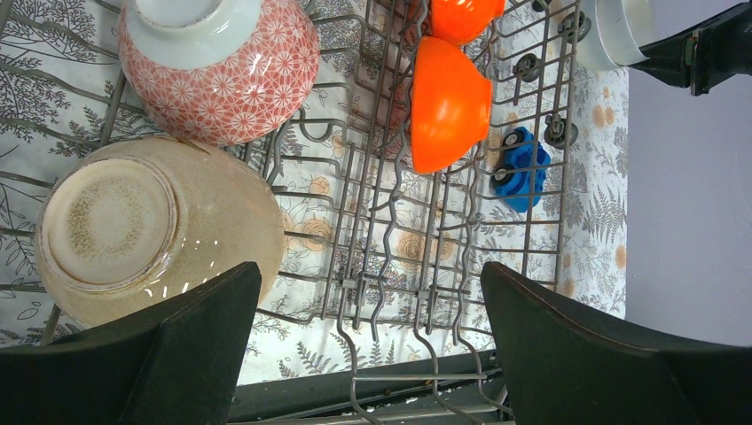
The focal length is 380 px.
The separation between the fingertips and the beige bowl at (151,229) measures 9.6 cm.
